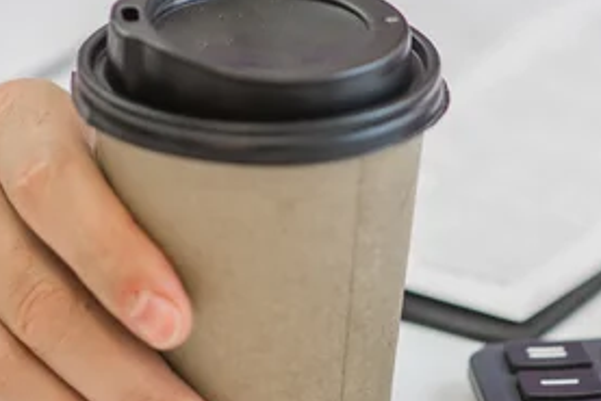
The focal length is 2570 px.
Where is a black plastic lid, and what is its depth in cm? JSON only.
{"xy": [257, 72], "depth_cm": 56.3}
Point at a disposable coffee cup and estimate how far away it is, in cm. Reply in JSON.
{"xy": [272, 202], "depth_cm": 57.5}
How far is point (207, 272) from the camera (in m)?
0.588
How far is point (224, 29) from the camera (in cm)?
58.7
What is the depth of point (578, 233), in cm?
78.1
